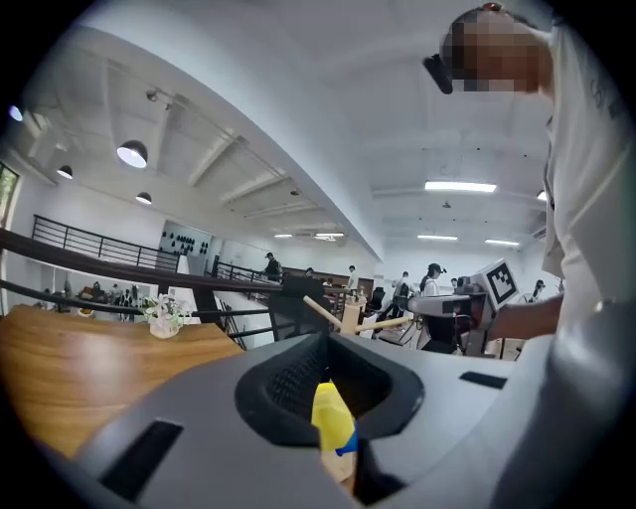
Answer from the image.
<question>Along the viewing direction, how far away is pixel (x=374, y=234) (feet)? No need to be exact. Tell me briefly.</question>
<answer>Pixel (x=374, y=234) is at a depth of 13 ft.</answer>
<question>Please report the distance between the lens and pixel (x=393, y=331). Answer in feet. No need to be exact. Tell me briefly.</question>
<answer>Measured from the camera, pixel (x=393, y=331) is 12 ft away.</answer>
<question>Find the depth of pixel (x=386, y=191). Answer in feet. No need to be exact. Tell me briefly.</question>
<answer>The distance from the camera to pixel (x=386, y=191) is 11 ft.</answer>
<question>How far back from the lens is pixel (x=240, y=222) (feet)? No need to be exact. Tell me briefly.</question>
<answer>In this image, the depth of pixel (x=240, y=222) is roughly 22 ft.</answer>
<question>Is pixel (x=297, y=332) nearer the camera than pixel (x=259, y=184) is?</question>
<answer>yep</answer>
